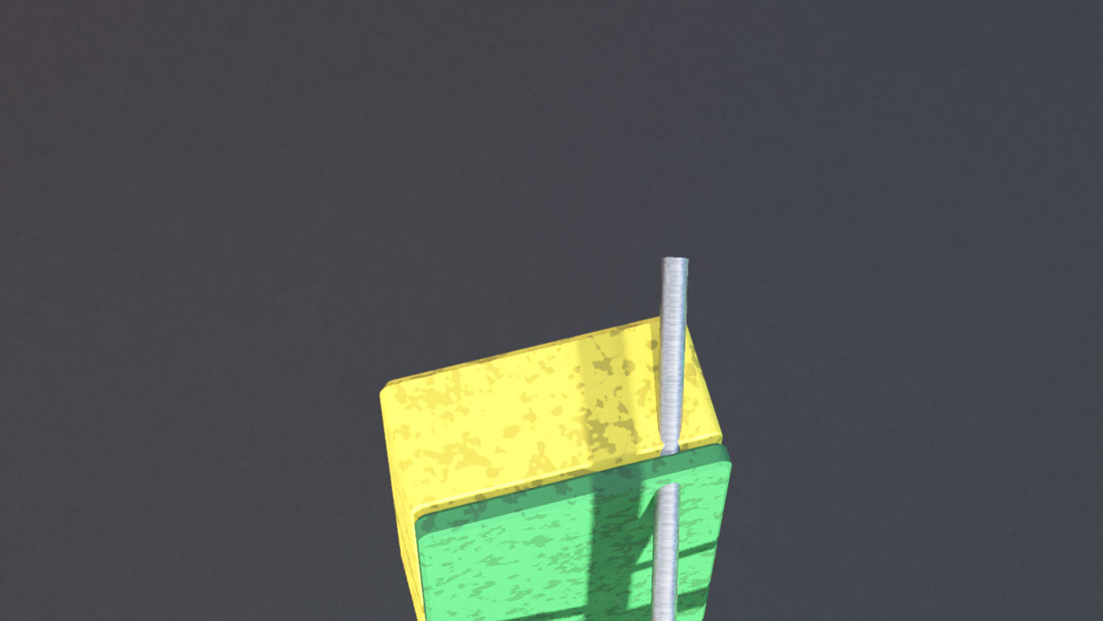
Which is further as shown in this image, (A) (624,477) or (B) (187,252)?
(B) (187,252)

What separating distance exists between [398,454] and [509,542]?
0.032 meters

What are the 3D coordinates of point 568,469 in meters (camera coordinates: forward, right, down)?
(0.549, 0.004, 0.035)

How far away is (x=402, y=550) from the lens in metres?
0.634

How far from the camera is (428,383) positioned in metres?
0.557

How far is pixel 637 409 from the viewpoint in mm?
555

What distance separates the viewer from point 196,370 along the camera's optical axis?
1818 millimetres

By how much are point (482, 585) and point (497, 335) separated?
1.258 metres

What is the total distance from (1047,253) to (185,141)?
650 millimetres

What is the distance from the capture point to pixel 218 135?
1904 mm

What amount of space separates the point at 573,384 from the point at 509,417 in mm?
16

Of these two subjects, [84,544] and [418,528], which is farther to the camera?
[84,544]

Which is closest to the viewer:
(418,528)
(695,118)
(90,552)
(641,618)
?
(418,528)

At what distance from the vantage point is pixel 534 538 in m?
0.559

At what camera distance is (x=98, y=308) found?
183.9 cm

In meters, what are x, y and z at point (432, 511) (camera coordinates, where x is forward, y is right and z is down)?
(0.546, -0.026, 0.044)

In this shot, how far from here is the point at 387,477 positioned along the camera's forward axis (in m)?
1.784
